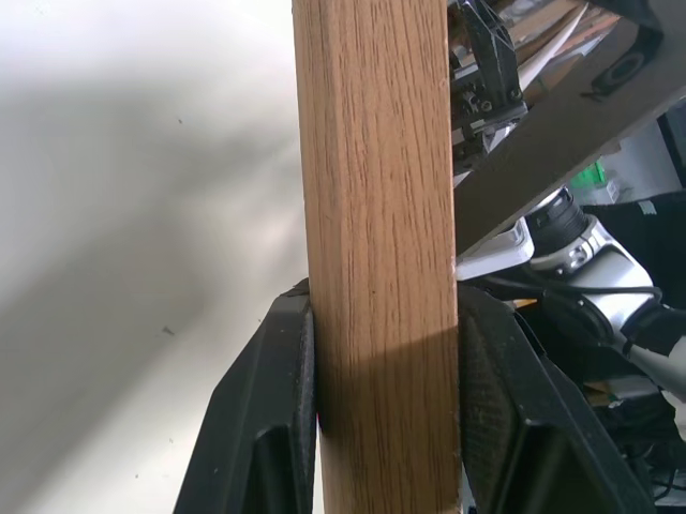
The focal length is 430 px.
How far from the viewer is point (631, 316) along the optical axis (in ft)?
1.072

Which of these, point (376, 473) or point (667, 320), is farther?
point (667, 320)

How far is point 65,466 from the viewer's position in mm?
139

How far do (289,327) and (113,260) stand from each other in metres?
0.131

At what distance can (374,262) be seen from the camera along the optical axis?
0.078 m

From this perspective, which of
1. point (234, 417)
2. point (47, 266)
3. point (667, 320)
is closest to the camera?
point (234, 417)

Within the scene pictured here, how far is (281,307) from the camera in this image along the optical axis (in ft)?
0.277

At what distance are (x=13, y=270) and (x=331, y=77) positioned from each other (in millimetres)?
135

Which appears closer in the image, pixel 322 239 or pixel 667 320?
pixel 322 239

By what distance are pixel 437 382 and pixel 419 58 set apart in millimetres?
63

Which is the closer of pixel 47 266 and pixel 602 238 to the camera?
pixel 47 266

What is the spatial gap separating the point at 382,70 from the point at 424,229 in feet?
0.107

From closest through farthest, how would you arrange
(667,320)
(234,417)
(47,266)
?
1. (234,417)
2. (47,266)
3. (667,320)

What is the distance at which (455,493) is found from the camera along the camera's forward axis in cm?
7.9

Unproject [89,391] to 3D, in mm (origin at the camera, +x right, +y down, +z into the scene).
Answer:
(-92, 48, 151)

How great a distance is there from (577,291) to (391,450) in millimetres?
303

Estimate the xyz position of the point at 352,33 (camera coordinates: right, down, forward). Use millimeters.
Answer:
(2, -44, 82)

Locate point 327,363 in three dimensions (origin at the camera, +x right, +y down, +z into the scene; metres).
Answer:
(-0.003, 0.020, 0.081)

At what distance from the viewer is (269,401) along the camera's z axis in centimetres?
6.3

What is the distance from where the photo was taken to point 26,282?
14.7cm

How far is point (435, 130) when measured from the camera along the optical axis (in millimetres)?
82

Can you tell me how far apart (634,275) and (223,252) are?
0.304 m

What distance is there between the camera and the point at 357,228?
0.079m
